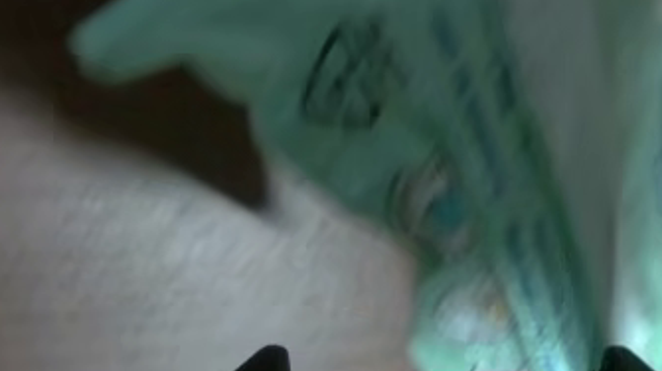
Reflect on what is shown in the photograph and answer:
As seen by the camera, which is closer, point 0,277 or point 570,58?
point 570,58

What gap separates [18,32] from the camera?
0.091 meters

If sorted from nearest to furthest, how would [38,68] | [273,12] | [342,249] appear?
[273,12]
[38,68]
[342,249]

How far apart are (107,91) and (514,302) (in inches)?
2.54

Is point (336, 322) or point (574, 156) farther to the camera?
point (336, 322)

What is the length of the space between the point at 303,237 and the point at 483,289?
5.3 centimetres

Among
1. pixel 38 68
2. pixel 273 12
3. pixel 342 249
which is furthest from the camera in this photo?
pixel 342 249

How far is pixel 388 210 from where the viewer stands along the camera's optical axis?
60 millimetres

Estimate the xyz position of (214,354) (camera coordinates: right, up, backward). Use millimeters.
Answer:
(-22, -32, -130)

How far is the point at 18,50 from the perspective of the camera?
9.2 cm

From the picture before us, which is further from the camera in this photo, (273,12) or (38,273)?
(38,273)

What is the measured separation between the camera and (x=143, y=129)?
101 mm

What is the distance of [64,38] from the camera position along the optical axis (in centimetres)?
9.2

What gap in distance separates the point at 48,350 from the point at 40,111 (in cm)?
4.8

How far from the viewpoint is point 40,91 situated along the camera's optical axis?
0.316ft

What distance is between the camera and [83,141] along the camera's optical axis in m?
0.101

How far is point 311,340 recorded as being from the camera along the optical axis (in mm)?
132

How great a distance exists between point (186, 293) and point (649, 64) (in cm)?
8.8

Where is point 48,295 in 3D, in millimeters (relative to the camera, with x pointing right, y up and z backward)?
(-46, -18, -117)

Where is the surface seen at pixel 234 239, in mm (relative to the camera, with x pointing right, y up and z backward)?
(-16, -9, -115)

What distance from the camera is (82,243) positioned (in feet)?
0.365

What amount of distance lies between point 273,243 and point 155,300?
0.077ft

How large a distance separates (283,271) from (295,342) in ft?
0.063
